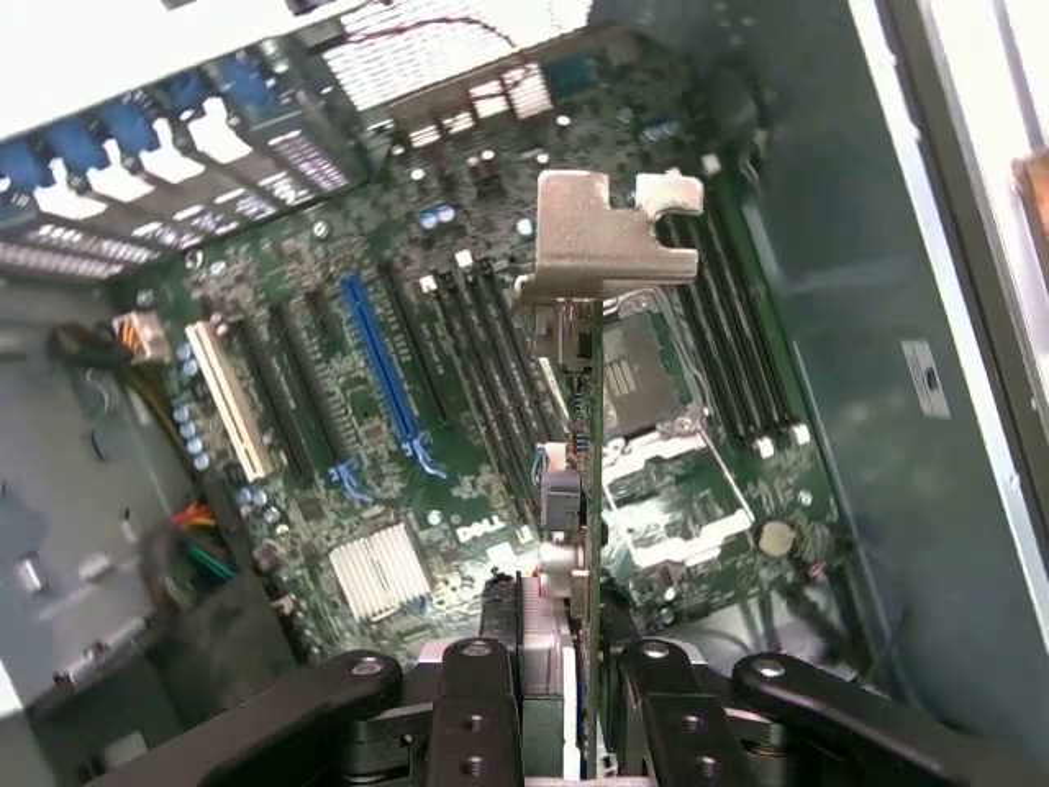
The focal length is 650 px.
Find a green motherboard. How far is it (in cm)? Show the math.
Pixel: (363, 320)
Edge pixels: (252, 535), (761, 276)
Span in pixels = sqrt((761 - 252)^2 + (535 - 276)^2) = 571 px
Physical span: about 31.0 cm
Depth = focal length * physical span / span in pixels = 650 * 31.0 / 571 = 35.3 cm
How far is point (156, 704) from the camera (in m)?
0.235
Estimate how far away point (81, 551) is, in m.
0.257
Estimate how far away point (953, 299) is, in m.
0.199
